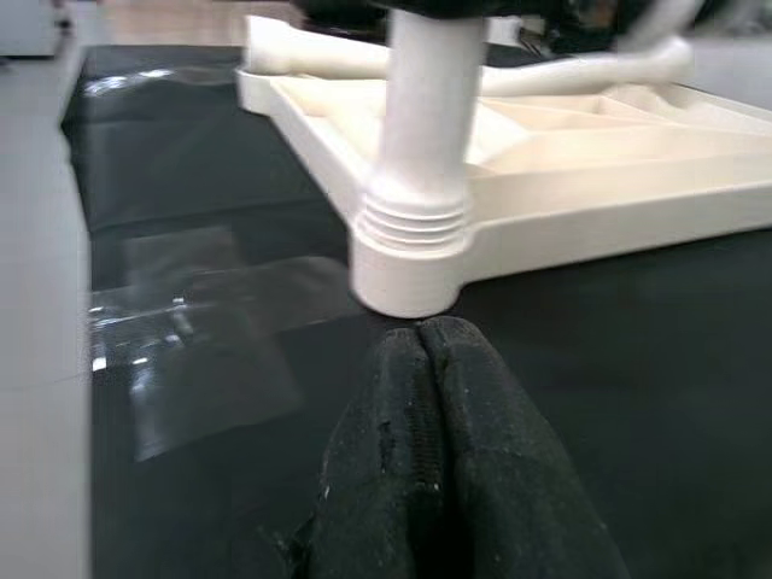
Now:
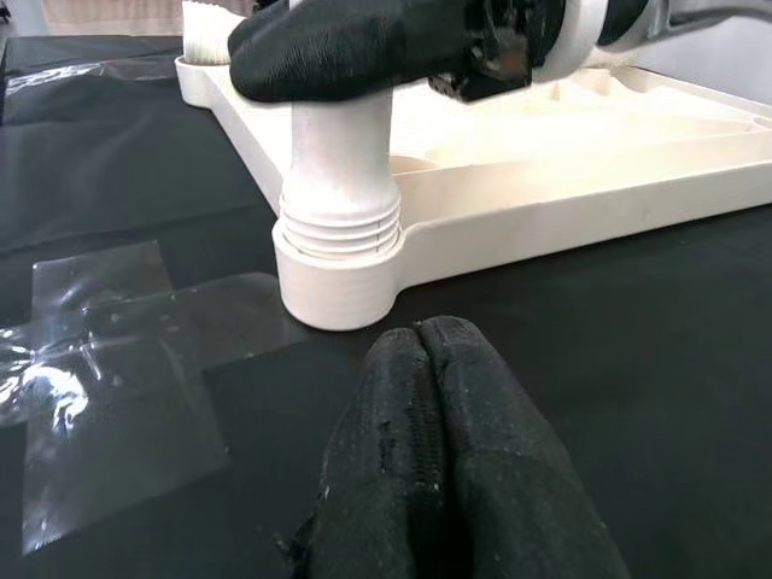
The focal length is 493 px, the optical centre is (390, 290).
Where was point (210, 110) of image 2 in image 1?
[269, 116]
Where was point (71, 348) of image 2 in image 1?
[162, 308]
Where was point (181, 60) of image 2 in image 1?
[243, 70]
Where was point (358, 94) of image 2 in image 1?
moved
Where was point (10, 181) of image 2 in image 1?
[99, 170]
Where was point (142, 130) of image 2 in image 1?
[209, 130]
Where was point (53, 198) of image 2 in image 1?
[137, 185]
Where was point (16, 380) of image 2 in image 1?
[119, 331]
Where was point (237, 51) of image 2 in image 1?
moved
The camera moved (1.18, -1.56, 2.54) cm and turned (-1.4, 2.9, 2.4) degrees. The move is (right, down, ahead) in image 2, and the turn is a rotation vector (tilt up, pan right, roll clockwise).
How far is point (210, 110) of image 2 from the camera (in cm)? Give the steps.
In image 1: (269, 116)
Lens distortion: small
With the camera's turn undone = (269, 116) rotated by (1.4, -2.9, -2.4) degrees = (233, 106)
Disparity in x = 233 - 210 = 23 px
Pixels from centre = 233 - 390 = -157 px
Depth = (focal length × move right - pixels from centre × move ahead) / disparity = (493 × 1.18 - (-157) × 2.54) / 23 = (581.74 - (-398.78)) / 23 = 980.52 / 23 = 42.6 cm
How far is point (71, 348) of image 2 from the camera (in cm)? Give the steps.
In image 1: (162, 308)
Lens distortion: small
With the camera's turn undone = (162, 308) rotated by (1.4, -2.9, -2.4) degrees = (132, 307)
Disparity in x = 132 - 71 = 61 px
Pixels from centre = 132 - 390 = -258 px
Depth = (focal length × move right - pixels from centre × move ahead) / disparity = (493 × 1.18 - (-258) × 2.54) / 61 = (581.74 - (-655.32)) / 61 = 1237.06 / 61 = 20.3 cm
